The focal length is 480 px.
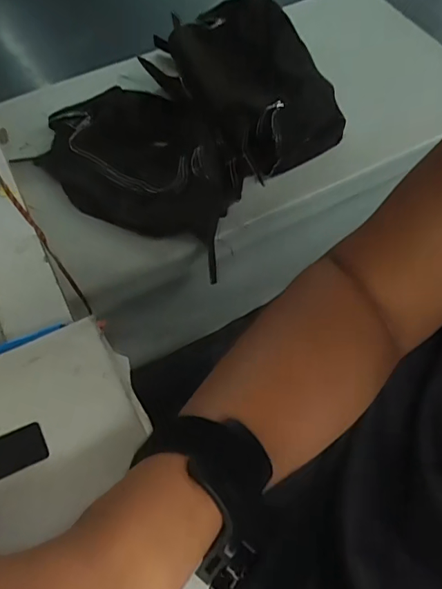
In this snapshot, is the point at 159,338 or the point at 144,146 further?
the point at 159,338

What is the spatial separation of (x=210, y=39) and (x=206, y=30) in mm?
19

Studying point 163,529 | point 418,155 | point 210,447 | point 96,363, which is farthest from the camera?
point 418,155

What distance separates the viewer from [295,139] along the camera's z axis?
0.70 m

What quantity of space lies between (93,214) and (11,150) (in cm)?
21.0

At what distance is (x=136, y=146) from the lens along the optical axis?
27.42 inches

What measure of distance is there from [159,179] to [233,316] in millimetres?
333

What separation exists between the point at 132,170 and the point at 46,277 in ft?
1.07

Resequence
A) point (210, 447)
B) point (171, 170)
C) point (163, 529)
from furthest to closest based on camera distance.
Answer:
point (171, 170), point (210, 447), point (163, 529)

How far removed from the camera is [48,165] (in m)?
0.71

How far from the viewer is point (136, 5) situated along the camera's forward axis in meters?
0.80

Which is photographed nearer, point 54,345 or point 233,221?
point 54,345

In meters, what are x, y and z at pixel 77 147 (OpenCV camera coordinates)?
(-0.210, -0.215, 0.699)

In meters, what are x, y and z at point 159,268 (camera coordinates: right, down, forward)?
(-0.086, -0.035, 0.664)

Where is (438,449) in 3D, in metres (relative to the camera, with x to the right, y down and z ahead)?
(0.183, 0.131, 0.407)

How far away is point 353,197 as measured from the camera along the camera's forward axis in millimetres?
790

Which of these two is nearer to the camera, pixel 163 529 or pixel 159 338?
pixel 163 529

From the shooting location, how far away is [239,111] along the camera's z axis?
2.264 ft

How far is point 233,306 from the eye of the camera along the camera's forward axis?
34.69 inches

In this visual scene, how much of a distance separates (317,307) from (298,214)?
0.46 metres

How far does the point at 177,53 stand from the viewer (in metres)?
0.78

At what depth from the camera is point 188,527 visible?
0.18 m

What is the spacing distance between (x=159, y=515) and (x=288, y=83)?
0.69 meters
